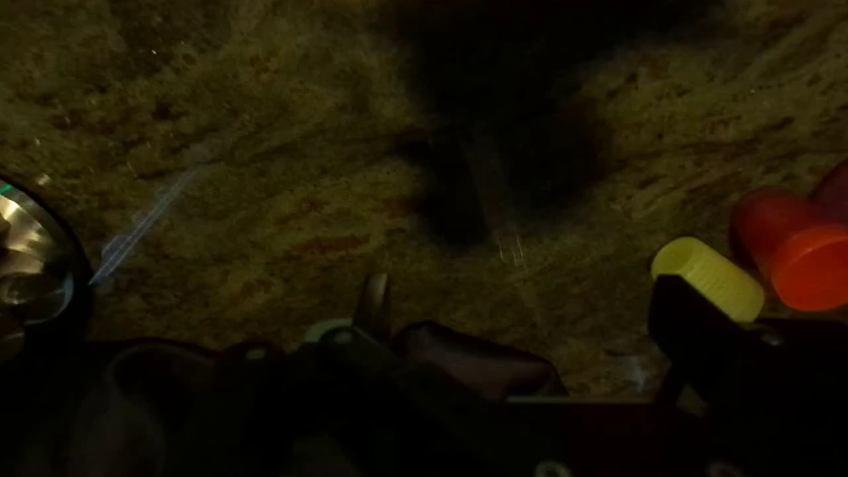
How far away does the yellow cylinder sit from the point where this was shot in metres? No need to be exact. 0.46 meters
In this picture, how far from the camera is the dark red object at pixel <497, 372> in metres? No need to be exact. 0.58 meters
